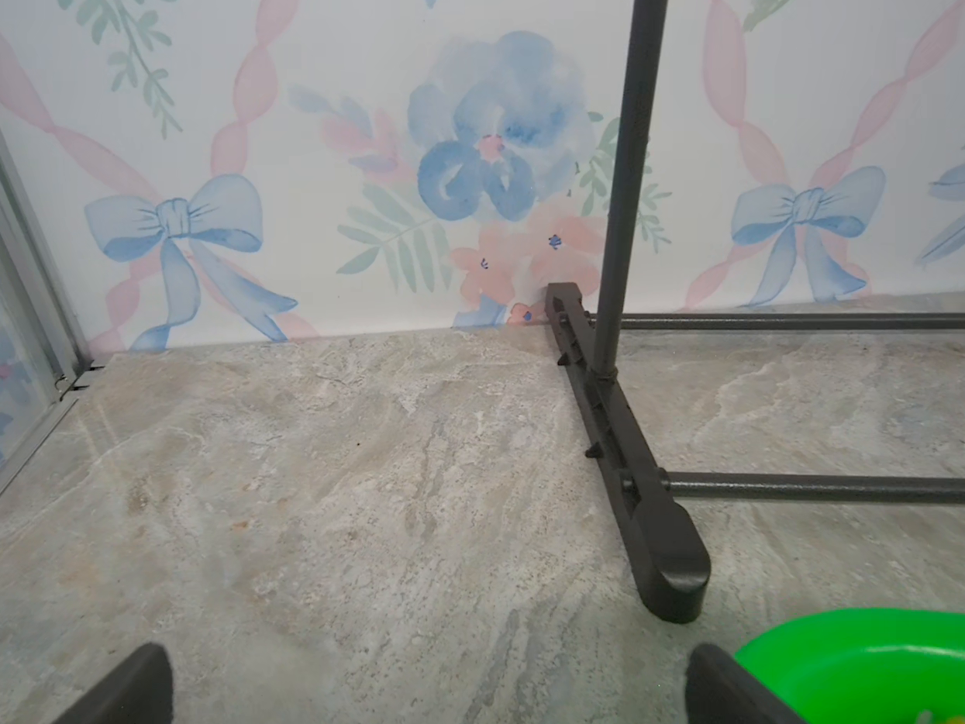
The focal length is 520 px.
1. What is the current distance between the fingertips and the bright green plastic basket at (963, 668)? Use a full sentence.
The gap from the gripper tips to the bright green plastic basket at (963, 668) is around 128 millimeters.
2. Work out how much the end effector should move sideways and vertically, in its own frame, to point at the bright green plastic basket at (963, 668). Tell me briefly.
It's 124 millimeters to the right and 27 millimeters down.
